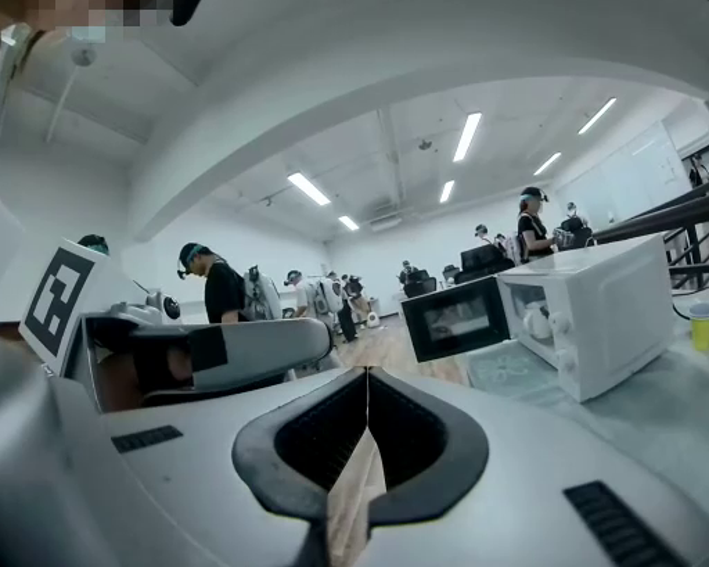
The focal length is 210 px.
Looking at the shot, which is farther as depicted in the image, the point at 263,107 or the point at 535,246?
the point at 535,246

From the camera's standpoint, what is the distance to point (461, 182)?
4886 mm

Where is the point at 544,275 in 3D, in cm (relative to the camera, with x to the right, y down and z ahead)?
(38.0, -0.9, 32.3)

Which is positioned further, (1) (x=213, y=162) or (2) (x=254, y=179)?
(2) (x=254, y=179)

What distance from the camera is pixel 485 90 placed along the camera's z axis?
2.130 meters

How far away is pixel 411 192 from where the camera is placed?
17.351ft

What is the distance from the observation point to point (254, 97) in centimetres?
107.0

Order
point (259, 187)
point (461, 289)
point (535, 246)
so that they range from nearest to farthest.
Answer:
1. point (461, 289)
2. point (535, 246)
3. point (259, 187)

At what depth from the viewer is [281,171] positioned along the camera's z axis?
3.223m

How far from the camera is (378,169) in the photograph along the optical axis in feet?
13.225

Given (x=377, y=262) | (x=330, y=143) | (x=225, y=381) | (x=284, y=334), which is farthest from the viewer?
(x=377, y=262)

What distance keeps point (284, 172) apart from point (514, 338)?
3.845 meters

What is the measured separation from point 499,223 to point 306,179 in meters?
5.088

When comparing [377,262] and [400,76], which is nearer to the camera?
[400,76]

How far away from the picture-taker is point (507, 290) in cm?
59.1

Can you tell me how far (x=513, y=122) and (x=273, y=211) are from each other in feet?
18.107

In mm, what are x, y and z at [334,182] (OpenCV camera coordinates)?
(-457, -2147, 4154)

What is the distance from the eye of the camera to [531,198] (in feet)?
4.716

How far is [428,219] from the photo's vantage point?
17.415ft

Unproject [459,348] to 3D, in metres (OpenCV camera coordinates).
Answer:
(0.365, 0.237, 0.677)

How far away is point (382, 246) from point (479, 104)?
401.6 cm

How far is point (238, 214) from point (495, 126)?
539.3 cm

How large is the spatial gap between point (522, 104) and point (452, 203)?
2915 millimetres
